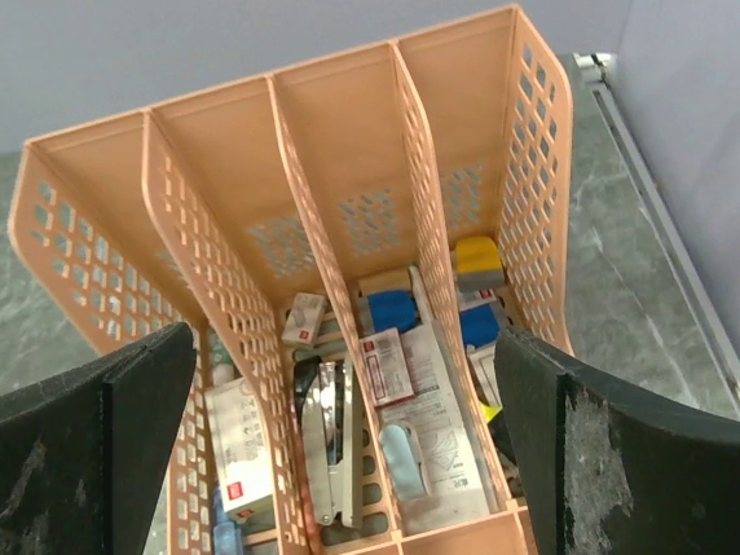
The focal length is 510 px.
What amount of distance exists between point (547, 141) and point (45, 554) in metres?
0.317

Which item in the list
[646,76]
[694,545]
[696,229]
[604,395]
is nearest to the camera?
[694,545]

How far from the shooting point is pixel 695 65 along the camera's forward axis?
50.3 cm

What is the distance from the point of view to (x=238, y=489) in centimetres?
41.2

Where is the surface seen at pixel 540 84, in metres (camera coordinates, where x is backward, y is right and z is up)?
(-0.310, 0.104, 0.118)

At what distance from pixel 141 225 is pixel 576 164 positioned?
18.58 inches

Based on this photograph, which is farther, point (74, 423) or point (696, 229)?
point (696, 229)

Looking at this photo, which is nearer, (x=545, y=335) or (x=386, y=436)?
(x=386, y=436)

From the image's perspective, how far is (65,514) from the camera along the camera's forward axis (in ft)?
0.265

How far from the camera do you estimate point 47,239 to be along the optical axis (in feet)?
0.992

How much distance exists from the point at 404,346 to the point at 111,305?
25.5cm

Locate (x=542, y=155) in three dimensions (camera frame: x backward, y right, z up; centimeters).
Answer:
(-33.4, 11.3, 8.0)

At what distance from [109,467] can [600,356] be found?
0.464 meters

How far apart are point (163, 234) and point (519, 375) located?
0.752 feet

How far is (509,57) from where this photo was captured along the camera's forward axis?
1.101 ft

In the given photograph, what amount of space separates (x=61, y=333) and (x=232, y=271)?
0.300 m

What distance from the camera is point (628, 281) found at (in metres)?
0.510

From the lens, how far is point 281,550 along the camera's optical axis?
0.346 m

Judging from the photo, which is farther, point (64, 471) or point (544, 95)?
point (544, 95)

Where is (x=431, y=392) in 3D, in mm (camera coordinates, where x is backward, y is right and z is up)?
(-456, 55, -103)

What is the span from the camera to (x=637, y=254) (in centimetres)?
52.5

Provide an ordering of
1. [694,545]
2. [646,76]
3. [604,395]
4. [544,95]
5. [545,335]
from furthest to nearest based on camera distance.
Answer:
1. [646,76]
2. [545,335]
3. [544,95]
4. [604,395]
5. [694,545]

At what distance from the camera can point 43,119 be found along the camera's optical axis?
0.709m
